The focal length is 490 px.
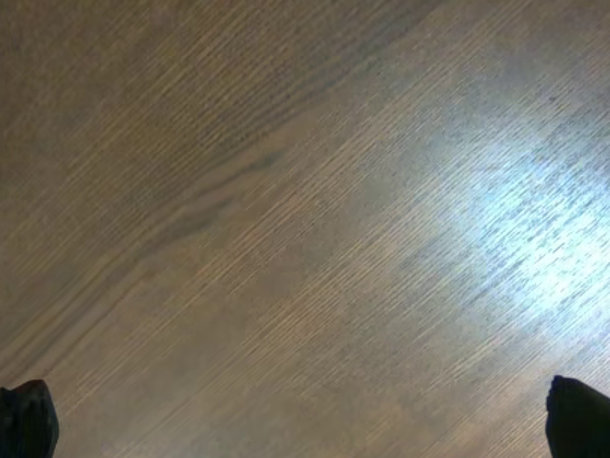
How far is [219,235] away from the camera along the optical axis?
11.02 inches

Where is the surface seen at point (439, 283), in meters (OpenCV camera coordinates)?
(0.083, 0.034, 0.308)

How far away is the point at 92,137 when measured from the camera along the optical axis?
0.256 m

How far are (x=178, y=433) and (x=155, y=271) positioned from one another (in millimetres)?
110

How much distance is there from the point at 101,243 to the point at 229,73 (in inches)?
4.65

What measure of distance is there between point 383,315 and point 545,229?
0.115 meters

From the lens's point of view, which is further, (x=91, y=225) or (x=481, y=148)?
(x=481, y=148)

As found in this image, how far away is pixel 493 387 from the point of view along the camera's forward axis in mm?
335

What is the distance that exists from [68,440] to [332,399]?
0.168 meters

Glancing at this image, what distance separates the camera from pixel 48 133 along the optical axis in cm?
25.2

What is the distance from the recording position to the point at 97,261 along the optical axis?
27.3 cm

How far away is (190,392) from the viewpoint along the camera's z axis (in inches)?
11.90

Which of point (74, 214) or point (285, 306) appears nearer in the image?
point (74, 214)

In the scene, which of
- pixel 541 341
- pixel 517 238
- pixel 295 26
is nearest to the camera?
pixel 295 26

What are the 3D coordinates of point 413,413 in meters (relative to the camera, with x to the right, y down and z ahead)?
(0.073, 0.124, 0.331)

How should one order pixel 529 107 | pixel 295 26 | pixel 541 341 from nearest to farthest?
pixel 295 26
pixel 529 107
pixel 541 341

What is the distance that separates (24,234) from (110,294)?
57mm

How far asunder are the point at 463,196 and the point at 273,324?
0.453 ft

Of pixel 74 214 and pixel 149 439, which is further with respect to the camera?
pixel 149 439

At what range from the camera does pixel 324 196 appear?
0.929 feet

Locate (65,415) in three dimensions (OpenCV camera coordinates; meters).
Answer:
(-0.147, 0.114, 0.294)

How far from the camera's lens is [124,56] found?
24.9 centimetres

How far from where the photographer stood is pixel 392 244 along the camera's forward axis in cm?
29.7
